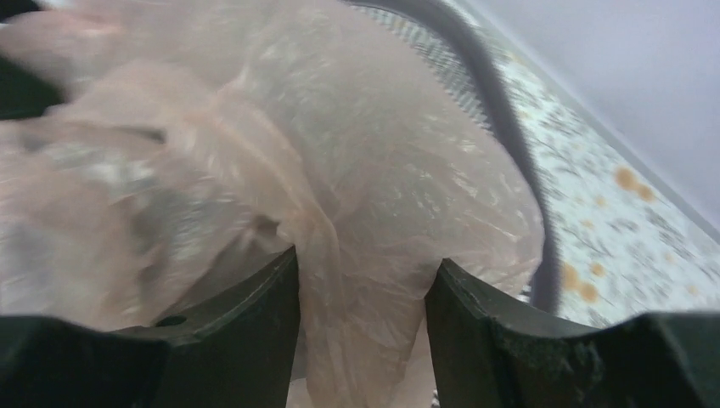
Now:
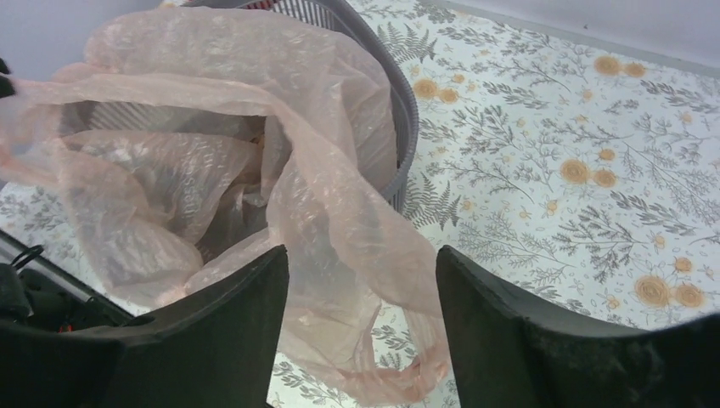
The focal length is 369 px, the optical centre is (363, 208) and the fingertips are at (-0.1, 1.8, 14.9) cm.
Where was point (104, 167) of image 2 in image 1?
[71, 188]
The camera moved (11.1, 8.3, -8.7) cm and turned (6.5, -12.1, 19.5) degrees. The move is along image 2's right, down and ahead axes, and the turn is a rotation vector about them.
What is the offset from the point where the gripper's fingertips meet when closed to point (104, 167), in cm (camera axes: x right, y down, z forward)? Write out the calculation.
In image 1: (71, 188)
Lens distortion: small
Without the rotation = (71, 188) rotated by (-6.5, 12.1, -19.5) degrees = (192, 305)
Disparity in y = 305 - 167 = 138 px
Pixels from centre = 305 - 208 = 97 px
Depth = (focal length · move down - pixels from centre · move ahead) / disparity = (369 · 8.3 - 97 · (-8.7)) / 138 = (3062.7 - (-843.9)) / 138 = 3906.6 / 138 = 28.3 cm
Right of the camera ≈ -20.1 cm
Down from the camera ≈ -3.2 cm
Offset = (right, down, depth) - fingertips = (-20.1, -3.2, 28.3) - (-0.1, 1.8, 14.9) = (-20.0, -5.0, 13.4) cm
Would the fingertips close on that exact spot? no
